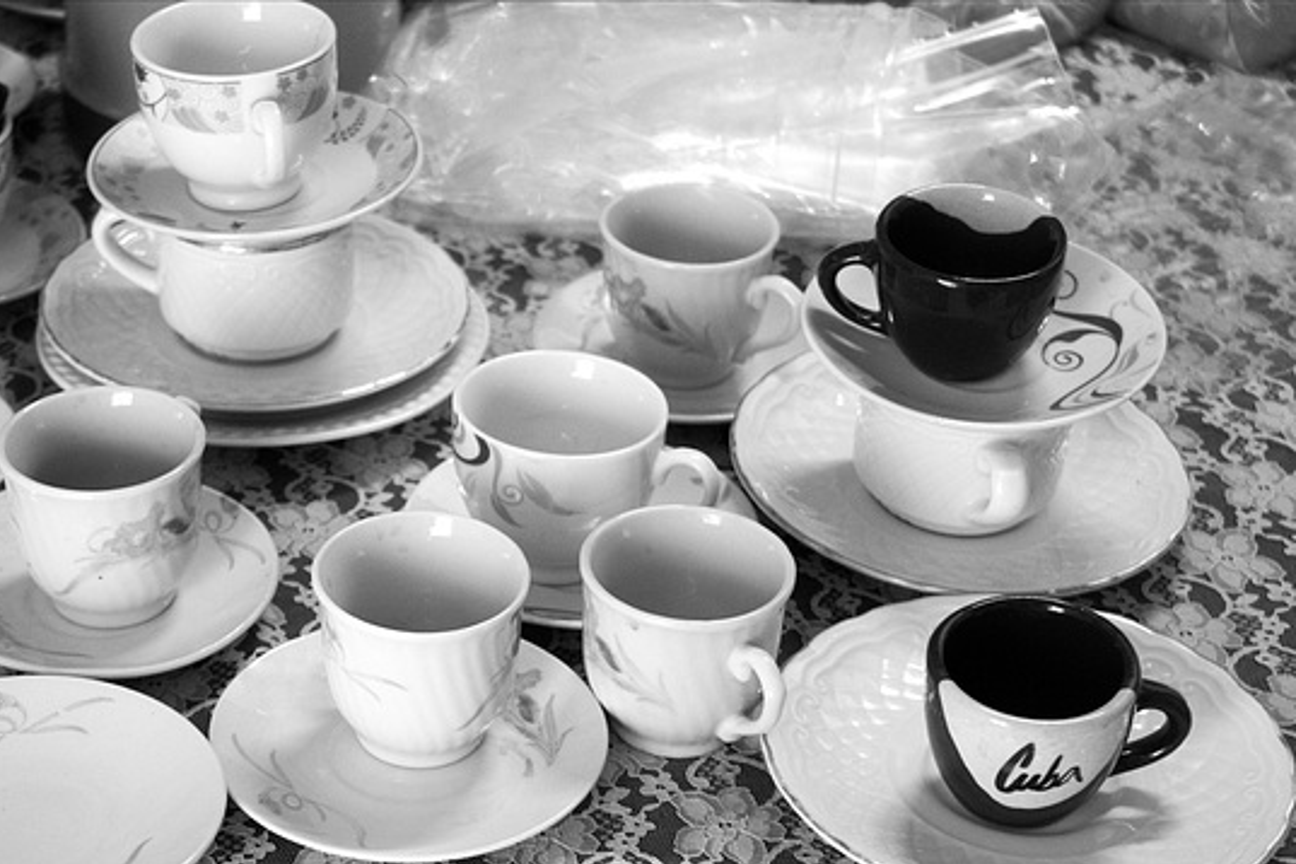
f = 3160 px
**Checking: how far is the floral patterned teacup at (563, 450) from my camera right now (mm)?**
About 1029 mm from the camera.

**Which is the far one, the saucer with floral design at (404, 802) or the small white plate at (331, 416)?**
The small white plate lies farther out.

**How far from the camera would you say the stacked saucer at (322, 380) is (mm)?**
The stacked saucer at (322, 380) sits about 1091 mm away.

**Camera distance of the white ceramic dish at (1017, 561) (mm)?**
Its depth is about 1019 mm.

